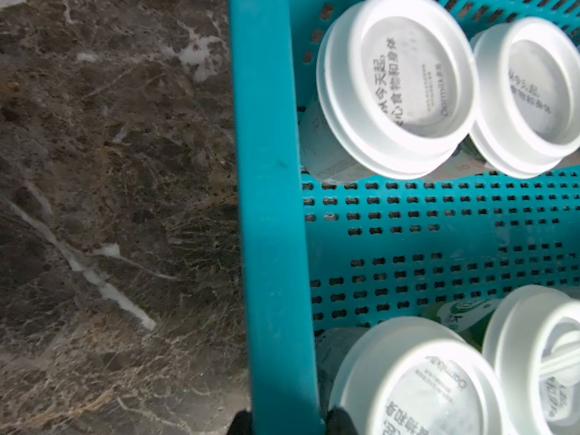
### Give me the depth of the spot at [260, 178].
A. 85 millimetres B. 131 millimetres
A

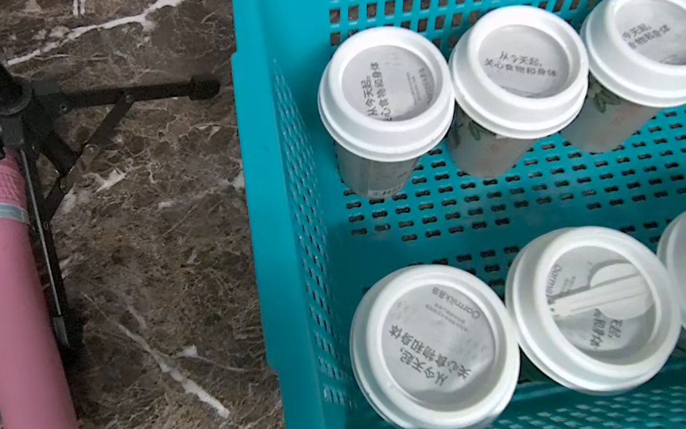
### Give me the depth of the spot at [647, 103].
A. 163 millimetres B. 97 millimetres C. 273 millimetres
C

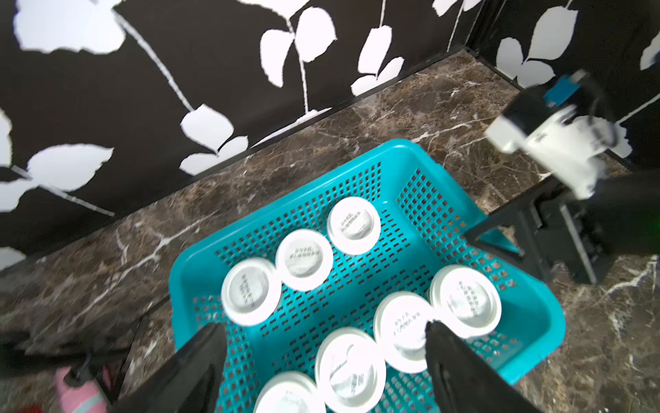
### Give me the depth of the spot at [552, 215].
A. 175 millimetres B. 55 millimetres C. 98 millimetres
A

